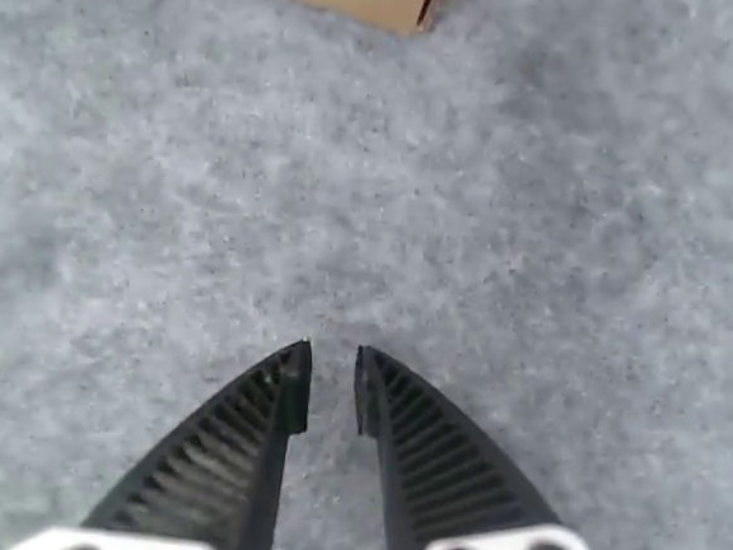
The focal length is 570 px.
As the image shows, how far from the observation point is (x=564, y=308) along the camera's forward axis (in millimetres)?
152

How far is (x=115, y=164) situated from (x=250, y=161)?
33mm

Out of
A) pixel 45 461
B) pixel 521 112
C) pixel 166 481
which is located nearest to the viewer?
pixel 166 481

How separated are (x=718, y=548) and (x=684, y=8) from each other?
0.490 ft

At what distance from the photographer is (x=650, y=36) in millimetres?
163

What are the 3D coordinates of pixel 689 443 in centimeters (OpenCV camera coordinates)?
(8.5, 4.5, 15.1)

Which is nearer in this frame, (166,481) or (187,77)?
(166,481)

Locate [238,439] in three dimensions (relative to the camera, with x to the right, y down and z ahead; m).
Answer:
(-0.022, 0.028, 0.099)

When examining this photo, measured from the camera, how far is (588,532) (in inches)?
5.76

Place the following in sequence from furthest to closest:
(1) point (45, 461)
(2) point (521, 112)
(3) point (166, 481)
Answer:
1. (2) point (521, 112)
2. (1) point (45, 461)
3. (3) point (166, 481)

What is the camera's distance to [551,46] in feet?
0.524

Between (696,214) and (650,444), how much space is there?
0.064m

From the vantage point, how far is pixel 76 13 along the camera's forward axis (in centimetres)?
14.8

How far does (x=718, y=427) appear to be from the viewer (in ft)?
0.499

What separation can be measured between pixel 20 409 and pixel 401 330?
0.302 ft

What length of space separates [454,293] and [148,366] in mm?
78

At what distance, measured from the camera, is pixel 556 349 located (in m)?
0.151

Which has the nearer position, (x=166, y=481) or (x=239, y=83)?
(x=166, y=481)

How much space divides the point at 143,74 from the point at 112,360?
0.072m

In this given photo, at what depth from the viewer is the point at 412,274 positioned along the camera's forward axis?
0.489ft

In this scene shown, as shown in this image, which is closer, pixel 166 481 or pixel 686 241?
pixel 166 481

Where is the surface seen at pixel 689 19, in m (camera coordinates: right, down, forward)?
(0.093, -0.074, 0.164)

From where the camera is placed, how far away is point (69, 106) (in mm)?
145
